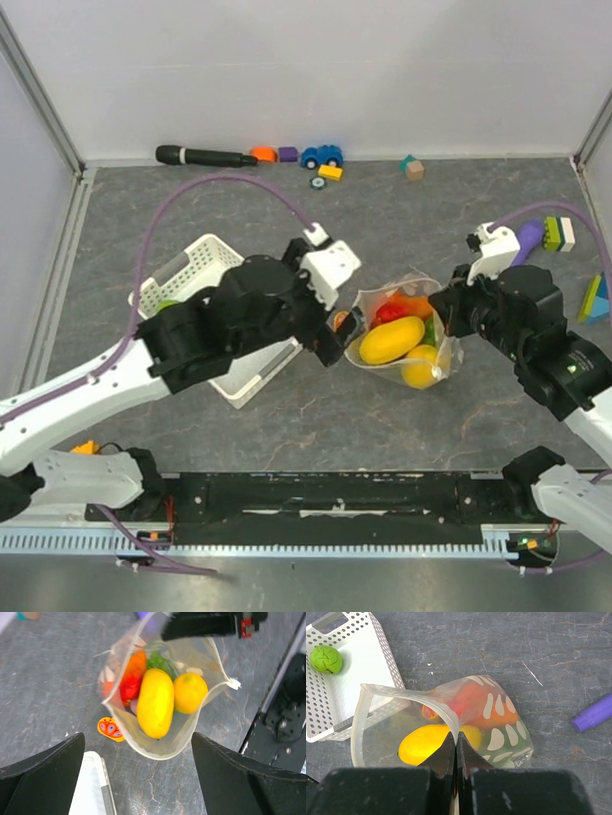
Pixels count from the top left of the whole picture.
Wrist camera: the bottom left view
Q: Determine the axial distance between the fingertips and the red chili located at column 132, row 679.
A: Still 0.17 meters.
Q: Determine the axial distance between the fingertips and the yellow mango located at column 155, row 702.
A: Still 0.12 meters.
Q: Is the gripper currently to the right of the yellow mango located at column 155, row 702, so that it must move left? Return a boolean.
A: false
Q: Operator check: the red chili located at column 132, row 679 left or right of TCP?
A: Left for the red chili located at column 132, row 679.
